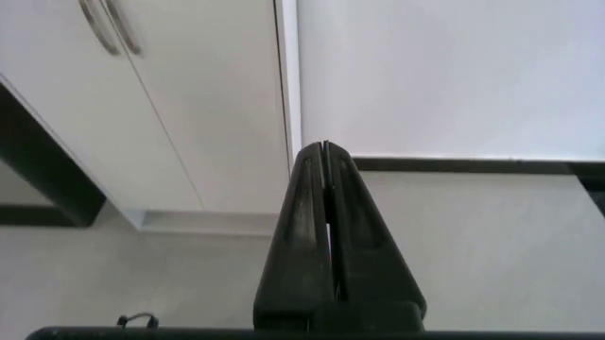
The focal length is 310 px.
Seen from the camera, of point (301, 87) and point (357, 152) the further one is point (357, 152).
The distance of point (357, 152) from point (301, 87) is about 33 cm.
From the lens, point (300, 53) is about 77 cm away.
